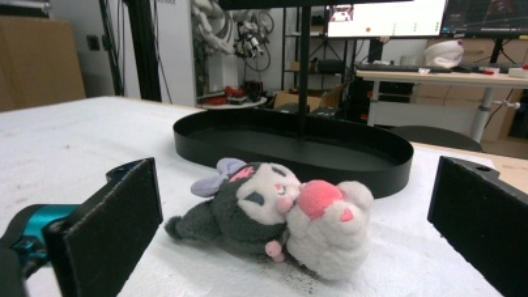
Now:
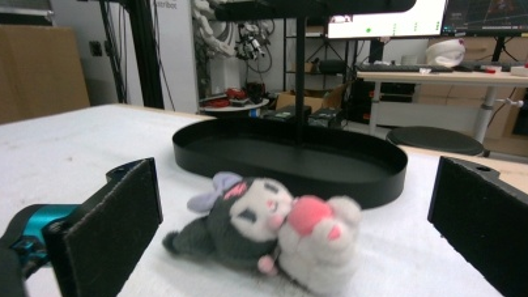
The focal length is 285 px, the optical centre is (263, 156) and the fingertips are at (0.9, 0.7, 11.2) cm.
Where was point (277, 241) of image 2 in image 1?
[286, 224]
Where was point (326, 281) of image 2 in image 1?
[336, 266]
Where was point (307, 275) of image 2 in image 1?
[317, 259]
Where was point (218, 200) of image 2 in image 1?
[224, 183]
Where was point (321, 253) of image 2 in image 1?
[332, 236]
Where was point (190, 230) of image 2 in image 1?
[194, 214]
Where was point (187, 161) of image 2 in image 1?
[188, 151]
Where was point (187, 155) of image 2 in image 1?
[188, 143]
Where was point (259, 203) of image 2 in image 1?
[267, 186]
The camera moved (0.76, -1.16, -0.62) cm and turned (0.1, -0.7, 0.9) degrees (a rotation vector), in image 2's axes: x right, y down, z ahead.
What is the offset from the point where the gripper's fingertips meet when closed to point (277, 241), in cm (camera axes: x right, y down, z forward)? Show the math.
Match in image 1: (286, 224)
Lens distortion: small
Without the rotation = (286, 224) rotated by (-0.1, 0.7, -0.9) degrees = (291, 224)
Shift in y = 224 - 241 = -17 px
Pixels from centre = 224 - 156 = 68 px
Depth = (focal length * move down - pixels from centre * move ahead) / shift = (285 * (-1.16) - 68 * (-0.62)) / (-17) = (-330.6 - (-42.16)) / (-17) = -288.44 / (-17) = 17.0 cm
Right of the camera = (x - centre x) * depth / focal length = (277 - 263) * 17.0 / 285 = 0.8 cm
Down from the camera = (y - centre y) * depth / focal length = (241 - 156) * 17.0 / 285 = 5.1 cm
From the fingertips = (right, down, depth) - fingertips = (0.8, 5.1, 17.0) - (0.9, 0.7, 11.2) = (-0.1, 4.4, 5.8) cm
Between the fingers? no
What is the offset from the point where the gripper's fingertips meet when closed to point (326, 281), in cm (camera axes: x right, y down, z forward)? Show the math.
Match in image 1: (336, 266)
Lens distortion: small
Without the rotation = (336, 266) rotated by (-0.1, 0.7, -0.9) degrees = (342, 266)
Shift in x = 342 - 326 = 16 px
Pixels from centre = 342 - 263 = 79 px
Depth = (focal length * move right - pixels from centre * move ahead) / shift = (285 * 0.76 - 79 * (-0.62)) / 16 = (216.6 - (-48.98)) / 16 = 265.58 / 16 = 16.6 cm
Right of the camera = (x - centre x) * depth / focal length = (326 - 263) * 16.6 / 285 = 3.7 cm
Down from the camera = (y - centre y) * depth / focal length = (281 - 156) * 16.6 / 285 = 7.3 cm
From the fingertips = (right, down, depth) - fingertips = (3.7, 7.3, 16.6) - (0.9, 0.7, 11.2) = (2.8, 6.6, 5.4) cm
Between the fingers? no
